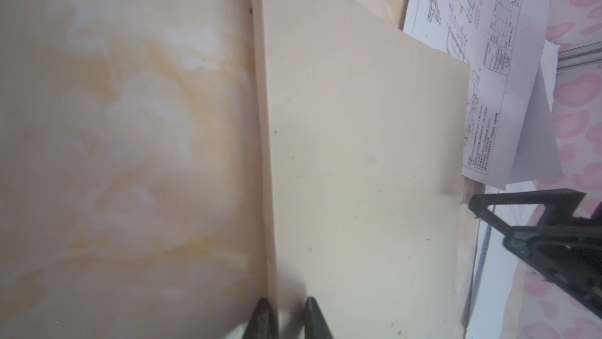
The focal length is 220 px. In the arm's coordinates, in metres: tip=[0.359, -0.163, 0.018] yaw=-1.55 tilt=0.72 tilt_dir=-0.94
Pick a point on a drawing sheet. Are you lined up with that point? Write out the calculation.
Drawing sheet: pixel (485, 24)
Going straight down, the gripper lands at: (277, 305)
Offset right in the picture ≈ 0.240 m
Offset up in the picture ≈ 0.184 m
Picture right, in the arm's axes = (cos(yaw), sin(yaw)) = (cos(-1.55), sin(-1.55)) = (0.021, -1.000)
Picture up, in the arm's axes = (-sin(yaw), cos(yaw)) = (1.000, 0.021)
Move = offset right × picture right + offset up × picture up = 0.240 × (0.021, -1.000) + 0.184 × (1.000, 0.021) = (0.189, -0.236) m
Target = tip + move = (0.359, -0.163) + (0.189, -0.236) = (0.548, -0.399) m
Length of the move = √(0.189² + (-0.236)²) = 0.302 m
Lined up (within 0.02 m)? 0.302 ≥ 0.02, so no
